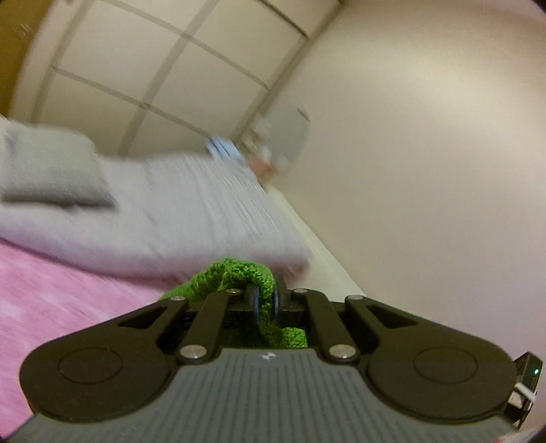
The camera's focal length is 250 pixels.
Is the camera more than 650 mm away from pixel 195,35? Yes.
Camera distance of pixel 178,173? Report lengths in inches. 40.3 in.
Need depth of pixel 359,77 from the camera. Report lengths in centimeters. 119.0 cm.
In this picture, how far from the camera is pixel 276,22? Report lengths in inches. 52.9 in.
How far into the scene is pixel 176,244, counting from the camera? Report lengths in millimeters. 717 mm.
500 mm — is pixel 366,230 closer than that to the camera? No.
